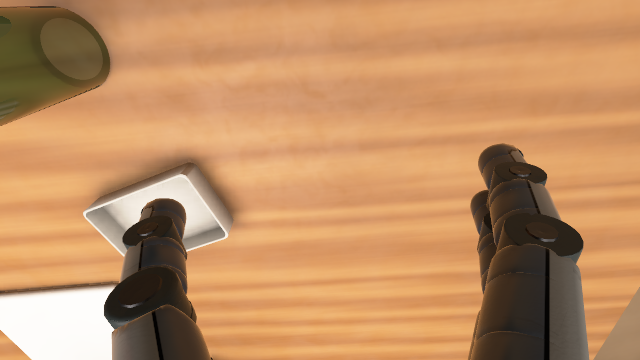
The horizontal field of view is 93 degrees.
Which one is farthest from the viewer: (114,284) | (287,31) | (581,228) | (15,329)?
(15,329)

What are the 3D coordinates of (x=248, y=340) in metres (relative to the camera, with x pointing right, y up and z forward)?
(-0.115, -0.259, 0.489)

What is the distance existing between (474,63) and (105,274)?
1.664 ft

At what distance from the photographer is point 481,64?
0.909 ft

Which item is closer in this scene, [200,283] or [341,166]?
[341,166]

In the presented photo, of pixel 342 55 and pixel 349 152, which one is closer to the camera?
pixel 342 55

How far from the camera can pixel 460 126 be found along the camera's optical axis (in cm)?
30.7

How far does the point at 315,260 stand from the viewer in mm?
400

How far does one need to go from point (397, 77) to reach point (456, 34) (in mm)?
59

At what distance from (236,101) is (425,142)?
195 millimetres

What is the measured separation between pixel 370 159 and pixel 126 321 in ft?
0.92

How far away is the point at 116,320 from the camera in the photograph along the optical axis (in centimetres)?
6.9

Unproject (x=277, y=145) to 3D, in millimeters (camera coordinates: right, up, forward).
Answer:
(-44, 36, 316)

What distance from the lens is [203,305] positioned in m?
0.44

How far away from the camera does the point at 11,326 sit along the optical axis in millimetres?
441

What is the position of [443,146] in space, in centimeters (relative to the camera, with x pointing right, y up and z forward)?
(13.0, 3.5, 31.8)

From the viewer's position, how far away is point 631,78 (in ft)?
0.94

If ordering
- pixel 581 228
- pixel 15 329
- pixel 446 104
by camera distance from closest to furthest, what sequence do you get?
pixel 446 104 → pixel 581 228 → pixel 15 329

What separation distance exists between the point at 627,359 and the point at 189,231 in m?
2.80

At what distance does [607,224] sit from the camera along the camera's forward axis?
37.5 cm

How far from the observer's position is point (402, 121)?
0.30m

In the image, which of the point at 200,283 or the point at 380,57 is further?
the point at 200,283

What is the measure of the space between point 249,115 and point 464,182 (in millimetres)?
245
